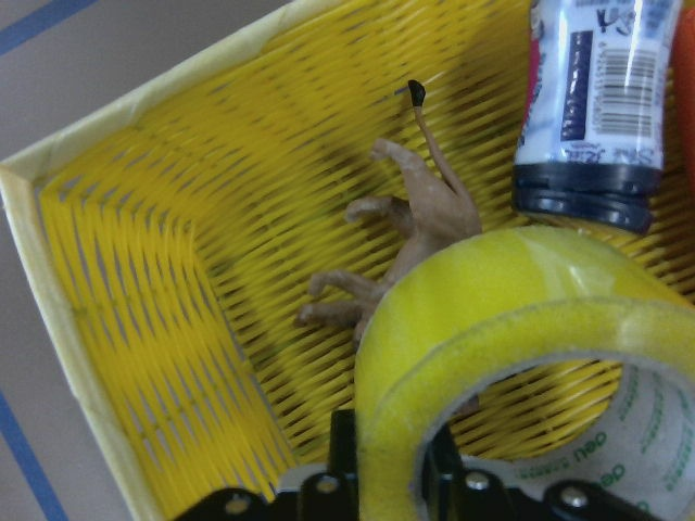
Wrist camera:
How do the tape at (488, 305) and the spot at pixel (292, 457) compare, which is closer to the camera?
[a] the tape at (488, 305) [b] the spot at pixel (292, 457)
[a] the tape at (488, 305)
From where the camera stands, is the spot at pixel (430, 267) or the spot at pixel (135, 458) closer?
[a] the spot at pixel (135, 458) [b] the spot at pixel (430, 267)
[b] the spot at pixel (430, 267)
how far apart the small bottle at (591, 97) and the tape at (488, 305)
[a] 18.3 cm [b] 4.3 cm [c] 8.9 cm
[c] 8.9 cm
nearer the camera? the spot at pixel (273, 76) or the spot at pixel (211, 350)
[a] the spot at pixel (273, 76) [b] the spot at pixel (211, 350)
[a] the spot at pixel (273, 76)
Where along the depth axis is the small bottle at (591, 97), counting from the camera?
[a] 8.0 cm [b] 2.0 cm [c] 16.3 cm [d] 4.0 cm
[c] 16.3 cm
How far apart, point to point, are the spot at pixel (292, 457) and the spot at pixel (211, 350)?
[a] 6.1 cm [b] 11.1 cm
[a] 6.1 cm
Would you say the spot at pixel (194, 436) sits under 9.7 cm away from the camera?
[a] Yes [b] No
[b] No
